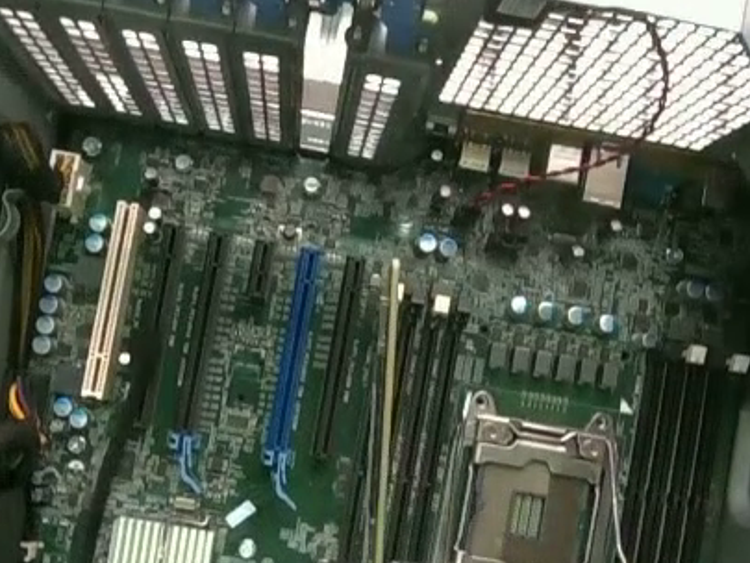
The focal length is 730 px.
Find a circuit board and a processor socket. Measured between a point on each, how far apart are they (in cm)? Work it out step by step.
Circuit board: at (539, 295), depth ~ 33.6 cm
Processor socket: at (523, 536), depth ~ 32.9 cm
Offset in the image plane ~ 11.0 cm
Depth offset = 33.6 - 32.9 = 0.7 cm
Distance = sqrt(offset in the image plane**2 + depth offset**2) = sqrt(11.0**2 + 0.7**2) = 11.0 cm
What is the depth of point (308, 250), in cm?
32.2
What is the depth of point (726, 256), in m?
0.34
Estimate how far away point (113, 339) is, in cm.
31.3
